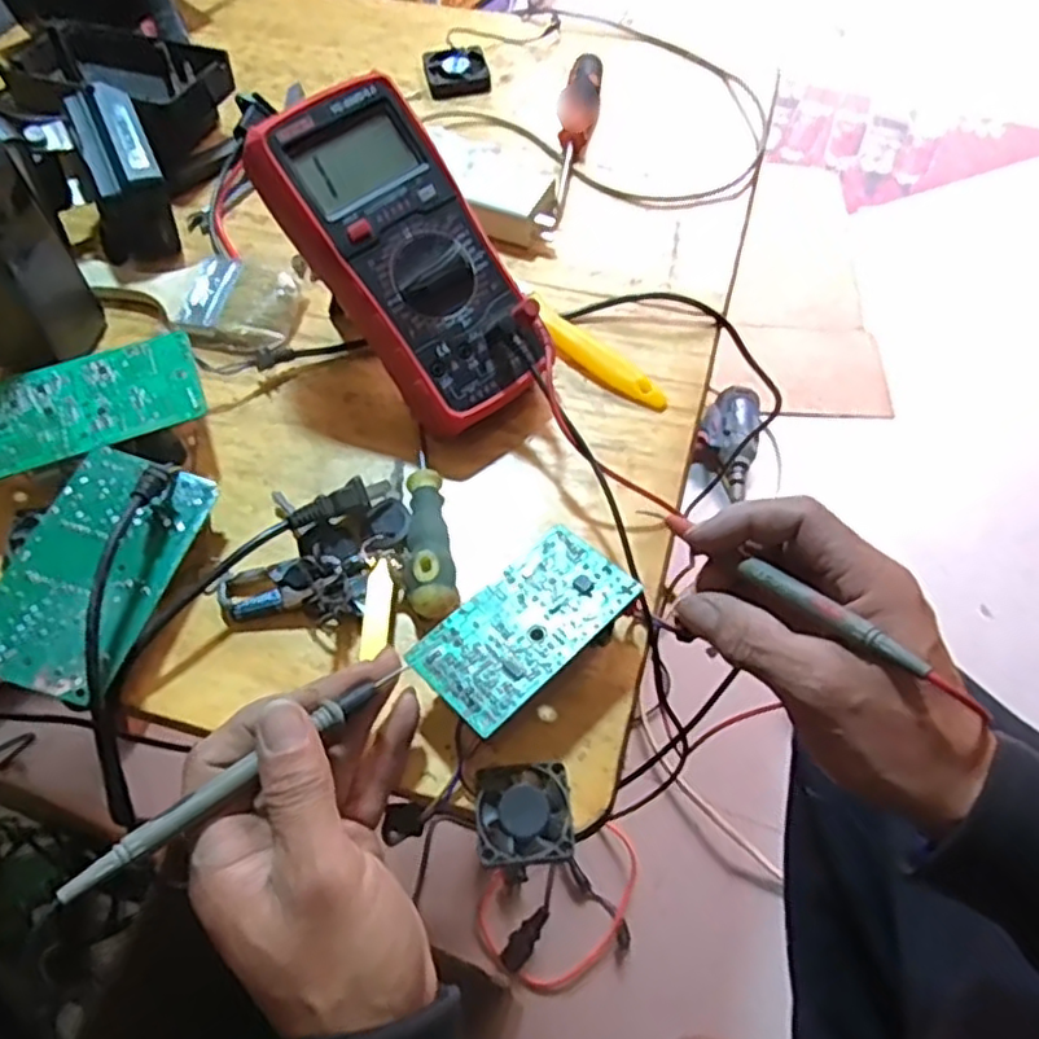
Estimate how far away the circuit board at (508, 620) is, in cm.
36.2
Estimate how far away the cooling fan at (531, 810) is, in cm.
34.5
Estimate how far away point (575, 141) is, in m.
0.580
